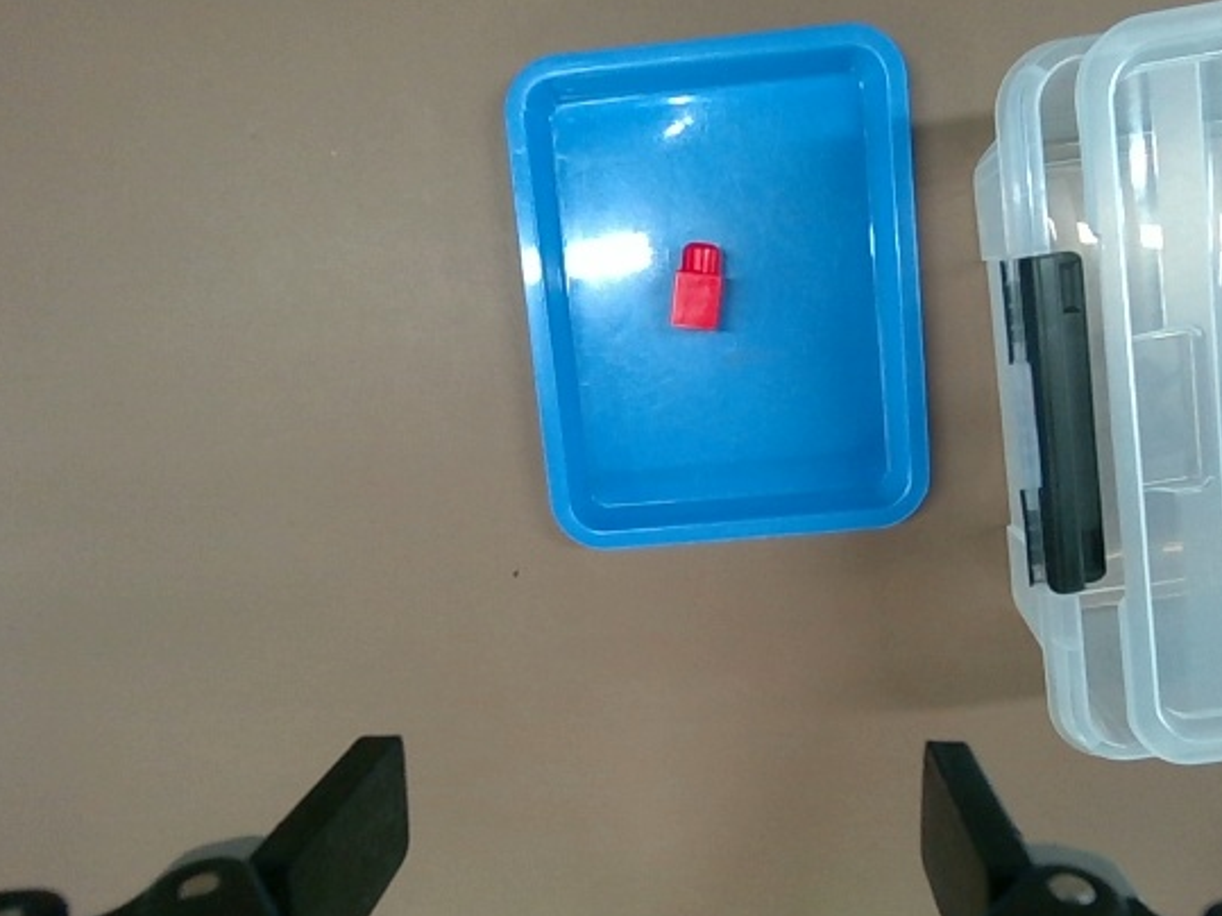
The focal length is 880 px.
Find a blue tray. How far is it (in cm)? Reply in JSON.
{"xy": [774, 422], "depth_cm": 62.9}
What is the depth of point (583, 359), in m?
0.626
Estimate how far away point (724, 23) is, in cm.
58.5
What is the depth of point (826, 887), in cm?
68.6
